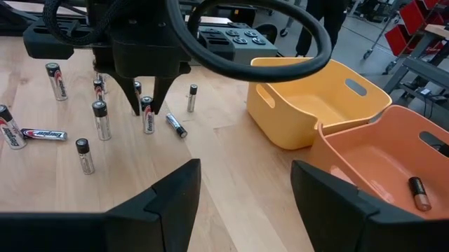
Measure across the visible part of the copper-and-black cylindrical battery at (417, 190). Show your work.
Actual size ≈ 4.6 cm
Opposite edges: (412, 177), (425, 211)
Size in pixels = sqrt((425 - 412)^2 + (211 - 177)^2) = 36 px
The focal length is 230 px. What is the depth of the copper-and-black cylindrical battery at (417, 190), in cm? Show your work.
Distance from the camera = focal length * actual size / size in pixels = 230 * 4.6 / 36 = 29.4 cm
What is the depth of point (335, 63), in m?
0.41
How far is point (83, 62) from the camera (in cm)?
38.0
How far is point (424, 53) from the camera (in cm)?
209.1
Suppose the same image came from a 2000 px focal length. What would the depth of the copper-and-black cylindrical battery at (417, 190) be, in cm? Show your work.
Distance from the camera = focal length * actual size / size in pixels = 2000 * 4.6 / 36 = 255.6 cm
